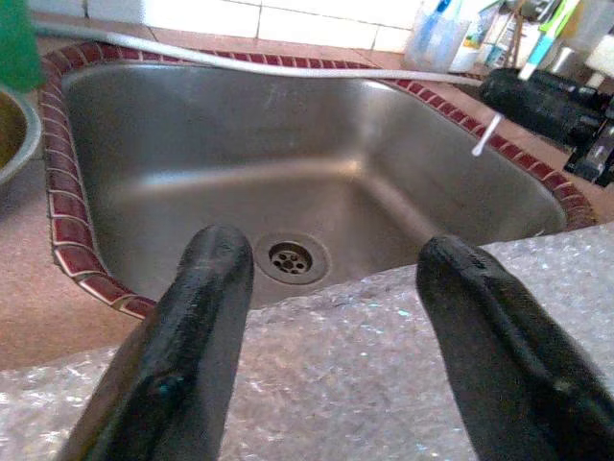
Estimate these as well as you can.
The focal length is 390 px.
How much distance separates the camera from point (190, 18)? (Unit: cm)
44.8 centimeters
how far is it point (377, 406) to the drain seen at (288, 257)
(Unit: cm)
32.4 centimeters
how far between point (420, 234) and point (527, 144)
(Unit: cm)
16.1 centimeters
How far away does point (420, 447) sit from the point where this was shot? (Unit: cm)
12.2 centimeters
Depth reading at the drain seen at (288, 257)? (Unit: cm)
44.7 centimeters
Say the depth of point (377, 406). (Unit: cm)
12.8 centimeters
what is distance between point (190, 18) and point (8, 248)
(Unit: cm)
38.2 centimeters
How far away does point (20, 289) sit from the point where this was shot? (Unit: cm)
14.9 centimeters
